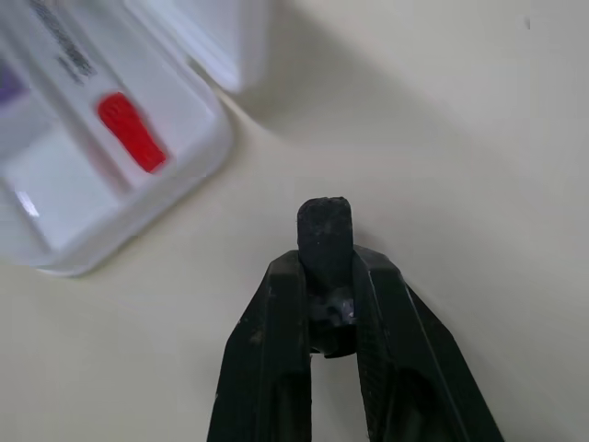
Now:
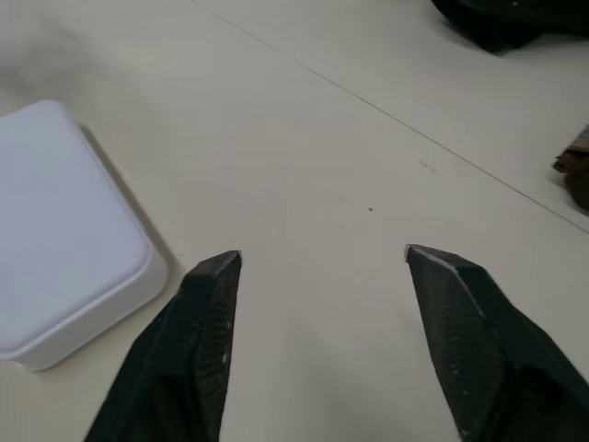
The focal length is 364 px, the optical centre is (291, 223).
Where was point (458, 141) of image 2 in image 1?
out of view
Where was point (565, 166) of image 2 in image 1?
out of view
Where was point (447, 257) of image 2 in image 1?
on the gripper
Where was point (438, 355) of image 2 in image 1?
on the gripper
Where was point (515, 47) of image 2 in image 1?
out of view
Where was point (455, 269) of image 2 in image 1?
on the gripper
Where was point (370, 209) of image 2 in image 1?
[506, 28]
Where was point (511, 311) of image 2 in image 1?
on the gripper
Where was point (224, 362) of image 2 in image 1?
on the gripper
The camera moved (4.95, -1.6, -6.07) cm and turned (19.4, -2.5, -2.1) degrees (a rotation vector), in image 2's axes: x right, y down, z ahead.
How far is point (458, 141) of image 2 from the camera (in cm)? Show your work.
In image 1: out of view, so can't triangulate
Depth by eye ≈ 25.1 cm
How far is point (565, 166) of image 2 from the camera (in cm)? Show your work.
In image 1: out of view, so can't triangulate
Depth by eye ≈ 20.6 cm
